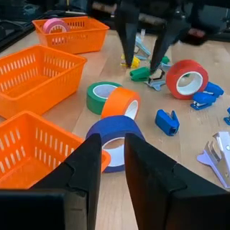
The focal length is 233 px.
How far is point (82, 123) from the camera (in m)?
0.33
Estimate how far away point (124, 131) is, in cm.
22.8
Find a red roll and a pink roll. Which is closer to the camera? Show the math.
Red roll: at (186, 80), depth ≈ 36.3 cm
Pink roll: at (53, 26), depth ≈ 54.0 cm
Depths: 36.3 < 54.0
Answer: red roll
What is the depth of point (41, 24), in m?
0.55
